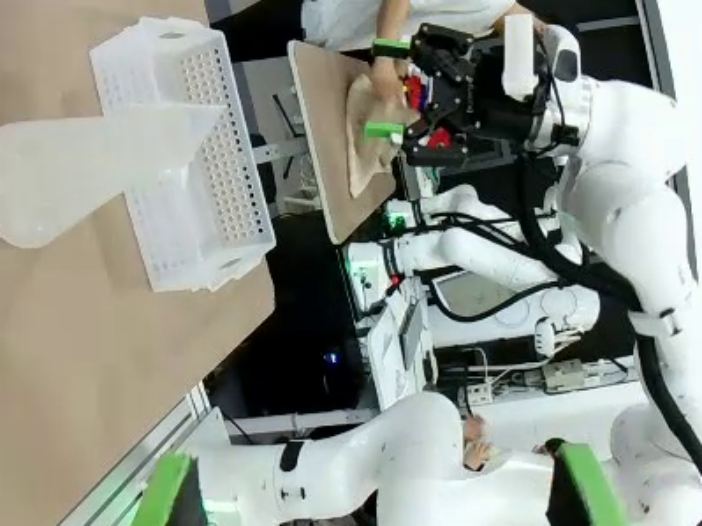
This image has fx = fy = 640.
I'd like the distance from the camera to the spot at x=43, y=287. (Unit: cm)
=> approx. 49.3 cm
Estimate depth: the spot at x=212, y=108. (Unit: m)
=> approx. 0.485 m
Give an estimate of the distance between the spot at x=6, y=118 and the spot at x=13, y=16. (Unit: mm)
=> approx. 102 mm
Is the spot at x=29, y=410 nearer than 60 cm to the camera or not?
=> yes
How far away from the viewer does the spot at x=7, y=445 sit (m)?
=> approx. 0.416 m
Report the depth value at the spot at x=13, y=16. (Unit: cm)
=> approx. 49.0 cm
